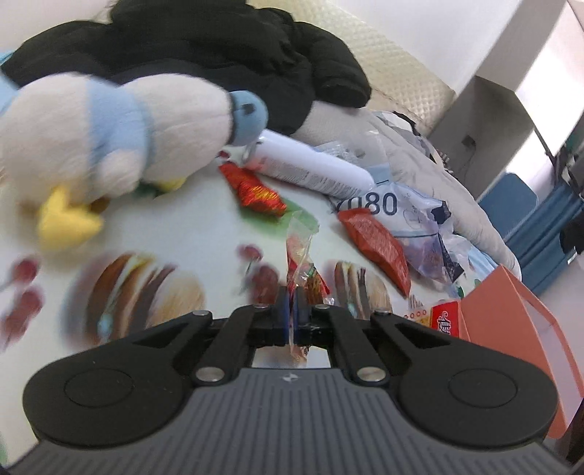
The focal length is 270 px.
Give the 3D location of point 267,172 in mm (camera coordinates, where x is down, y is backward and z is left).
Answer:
(-74, -346, 31)

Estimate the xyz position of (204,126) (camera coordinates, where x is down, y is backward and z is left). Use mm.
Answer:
(-84, -206, 72)

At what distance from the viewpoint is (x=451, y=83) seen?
1.52 meters

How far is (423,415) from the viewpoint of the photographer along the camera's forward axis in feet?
0.14

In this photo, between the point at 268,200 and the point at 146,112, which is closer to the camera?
the point at 146,112

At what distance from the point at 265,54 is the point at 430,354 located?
18.79 inches

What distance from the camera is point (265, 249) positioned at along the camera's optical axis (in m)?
0.26

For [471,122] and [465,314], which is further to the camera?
[471,122]

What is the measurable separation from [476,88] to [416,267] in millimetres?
1945

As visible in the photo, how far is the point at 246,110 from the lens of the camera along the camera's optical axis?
24.6 centimetres

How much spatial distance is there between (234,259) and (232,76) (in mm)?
293

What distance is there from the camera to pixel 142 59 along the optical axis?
1.004ft

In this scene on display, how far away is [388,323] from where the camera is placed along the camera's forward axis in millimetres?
88

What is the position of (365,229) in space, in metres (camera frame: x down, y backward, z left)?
(0.000, -0.339, -0.094)

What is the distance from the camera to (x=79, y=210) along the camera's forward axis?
13.6cm

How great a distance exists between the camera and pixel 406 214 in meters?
0.36

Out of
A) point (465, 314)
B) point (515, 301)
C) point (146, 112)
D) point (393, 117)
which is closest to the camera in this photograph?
point (146, 112)

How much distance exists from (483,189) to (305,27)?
1.66 m

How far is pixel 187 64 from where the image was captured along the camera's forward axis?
0.33m

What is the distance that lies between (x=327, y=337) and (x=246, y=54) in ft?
1.43

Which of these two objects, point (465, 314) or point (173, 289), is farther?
point (465, 314)

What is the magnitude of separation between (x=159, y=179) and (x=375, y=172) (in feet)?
1.21

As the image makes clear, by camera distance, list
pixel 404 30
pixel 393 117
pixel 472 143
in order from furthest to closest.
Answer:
pixel 472 143 > pixel 404 30 > pixel 393 117
